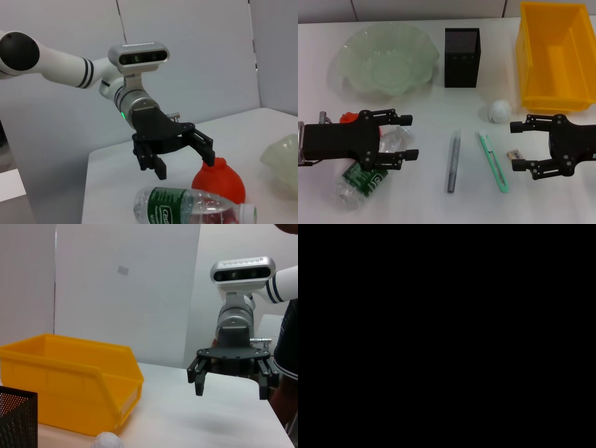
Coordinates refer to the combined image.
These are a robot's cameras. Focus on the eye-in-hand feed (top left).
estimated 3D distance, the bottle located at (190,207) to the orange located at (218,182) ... 7.3 cm
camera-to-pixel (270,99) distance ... 92.9 cm
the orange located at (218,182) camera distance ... 44.1 cm
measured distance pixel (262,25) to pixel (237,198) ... 61.6 cm
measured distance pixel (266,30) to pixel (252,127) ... 30.0 cm
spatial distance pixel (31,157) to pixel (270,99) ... 77.4 cm
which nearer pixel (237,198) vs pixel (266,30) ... Pixel (237,198)
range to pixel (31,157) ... 85.7 cm
